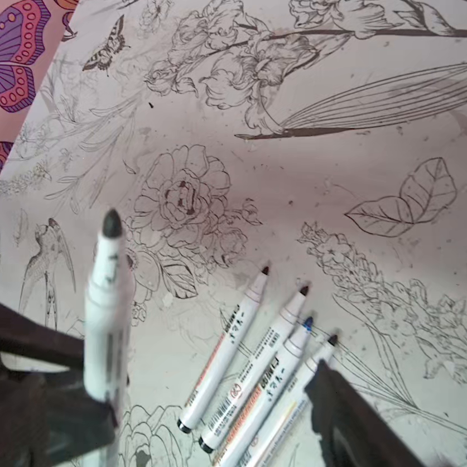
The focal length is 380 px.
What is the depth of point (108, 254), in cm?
9.3
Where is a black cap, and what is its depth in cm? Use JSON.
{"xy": [113, 228], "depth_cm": 9.3}
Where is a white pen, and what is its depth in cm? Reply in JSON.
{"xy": [243, 314], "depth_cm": 27.0}
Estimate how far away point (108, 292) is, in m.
0.097
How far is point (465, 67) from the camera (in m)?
0.245
